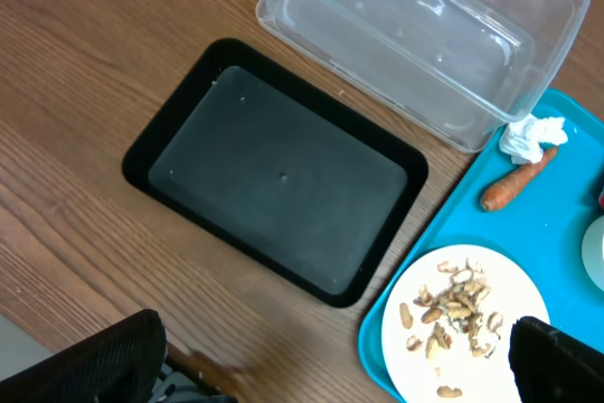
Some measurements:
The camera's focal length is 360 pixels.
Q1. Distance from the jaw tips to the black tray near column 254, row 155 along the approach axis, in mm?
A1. Around 310 millimeters.

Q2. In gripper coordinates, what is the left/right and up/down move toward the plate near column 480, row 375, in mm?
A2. Right: 151 millimeters, then down: 261 millimeters.

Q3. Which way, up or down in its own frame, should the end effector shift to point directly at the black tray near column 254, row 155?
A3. Down.

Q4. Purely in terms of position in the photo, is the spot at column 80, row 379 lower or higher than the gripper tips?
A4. Lower.

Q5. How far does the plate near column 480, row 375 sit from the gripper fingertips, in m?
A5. Around 0.358 meters.

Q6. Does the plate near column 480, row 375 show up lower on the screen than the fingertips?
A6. Yes.

